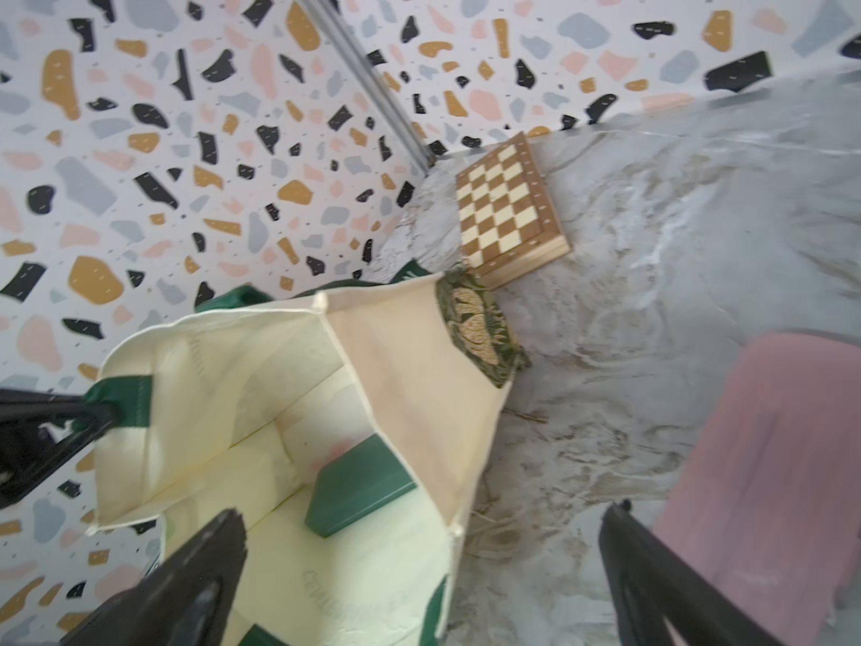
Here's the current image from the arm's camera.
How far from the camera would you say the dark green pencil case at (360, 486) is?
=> 360 mm
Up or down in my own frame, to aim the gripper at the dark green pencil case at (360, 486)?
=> down
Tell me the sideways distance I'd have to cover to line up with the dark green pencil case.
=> left by 63 mm
